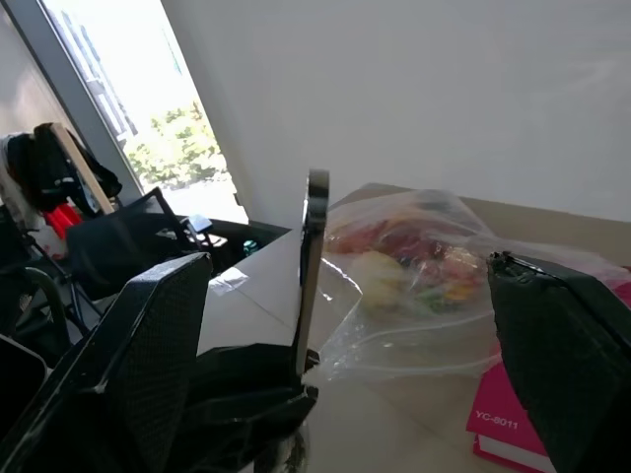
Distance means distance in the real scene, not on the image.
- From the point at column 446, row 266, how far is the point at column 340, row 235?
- 150 millimeters
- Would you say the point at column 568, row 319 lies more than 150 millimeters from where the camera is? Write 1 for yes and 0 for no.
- 0
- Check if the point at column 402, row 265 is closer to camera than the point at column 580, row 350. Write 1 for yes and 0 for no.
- 0
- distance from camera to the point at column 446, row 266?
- 397 millimeters
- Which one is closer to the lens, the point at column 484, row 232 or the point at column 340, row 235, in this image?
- the point at column 484, row 232
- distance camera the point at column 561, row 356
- 69 millimeters
